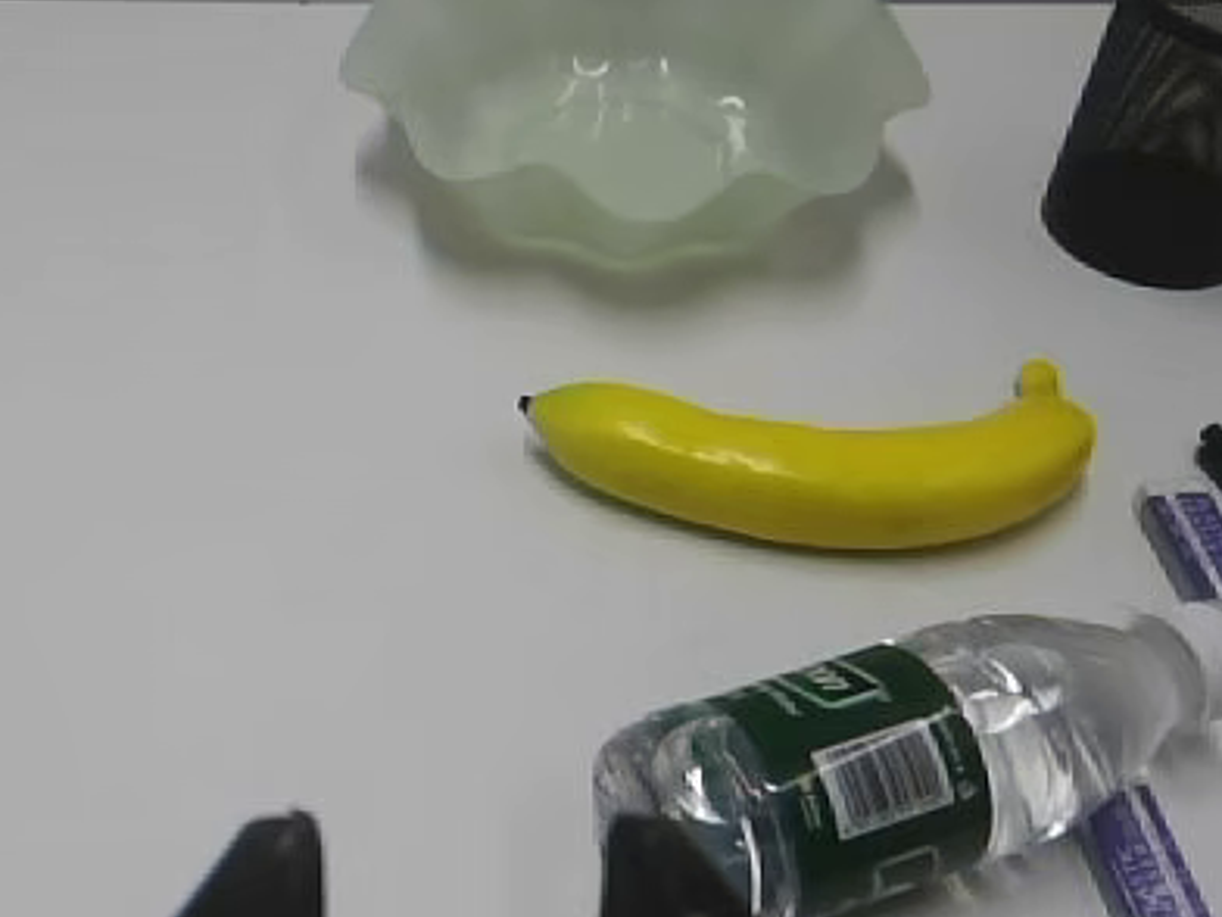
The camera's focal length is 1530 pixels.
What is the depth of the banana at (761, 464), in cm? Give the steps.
Actual span ~ 16.0 cm
Edges: (572, 475), (1092, 447)
Span in pixels = sqrt((1092 - 572)**2 + (475 - 447)**2) = 521 px
Depth = focal length * actual span / span in pixels = 1530 * 16.0 / 521 = 47.0 cm
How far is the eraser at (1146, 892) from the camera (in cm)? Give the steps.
Actual span ~ 2.2 cm
Edges: (1110, 910), (1189, 872)
Span in pixels = sqrt((1189 - 1110)**2 + (910 - 872)**2) = 88 px
Depth = focal length * actual span / span in pixels = 1530 * 2.2 / 88 = 38.3 cm
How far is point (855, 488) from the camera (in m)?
0.456
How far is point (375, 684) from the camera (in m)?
0.438
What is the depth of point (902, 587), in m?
0.466
